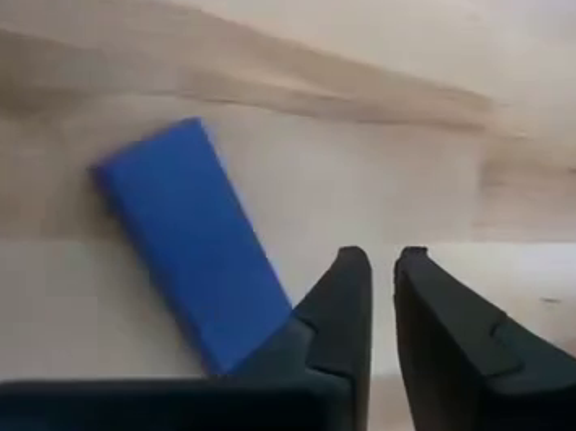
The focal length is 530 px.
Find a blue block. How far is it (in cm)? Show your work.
Location: (166, 188)
Opposite edges: (150, 274), (249, 224)
Size in the image = sqrt((249 - 150)^2 + (274 - 224)^2) = 111 px
Actual size: about 2.7 cm
Distance from the camera = focal length * actual size / size in the image = 530 * 2.7 / 111 = 12.9 cm
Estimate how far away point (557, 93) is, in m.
0.231
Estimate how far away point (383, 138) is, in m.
0.172
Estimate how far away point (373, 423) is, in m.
0.171
